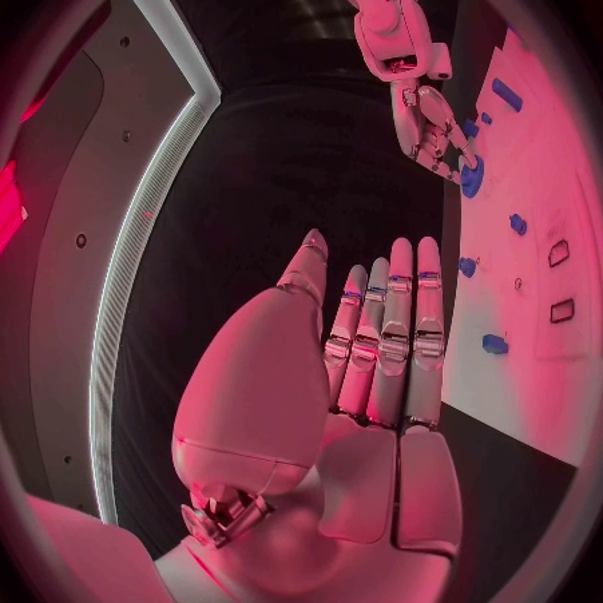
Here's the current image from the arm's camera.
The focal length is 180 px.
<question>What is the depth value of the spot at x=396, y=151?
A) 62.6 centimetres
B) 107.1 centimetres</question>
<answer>A</answer>
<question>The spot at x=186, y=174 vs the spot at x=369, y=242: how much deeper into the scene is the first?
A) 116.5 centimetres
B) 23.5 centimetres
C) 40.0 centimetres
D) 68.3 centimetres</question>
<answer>C</answer>
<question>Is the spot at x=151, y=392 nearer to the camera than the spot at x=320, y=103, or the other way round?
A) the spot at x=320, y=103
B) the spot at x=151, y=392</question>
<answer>B</answer>
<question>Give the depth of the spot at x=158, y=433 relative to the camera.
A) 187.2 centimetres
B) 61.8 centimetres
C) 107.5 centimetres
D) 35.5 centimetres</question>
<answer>B</answer>
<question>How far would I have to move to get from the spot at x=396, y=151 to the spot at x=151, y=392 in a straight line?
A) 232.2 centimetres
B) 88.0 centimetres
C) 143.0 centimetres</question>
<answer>C</answer>
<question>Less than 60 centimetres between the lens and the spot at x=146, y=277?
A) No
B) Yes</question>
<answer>A</answer>
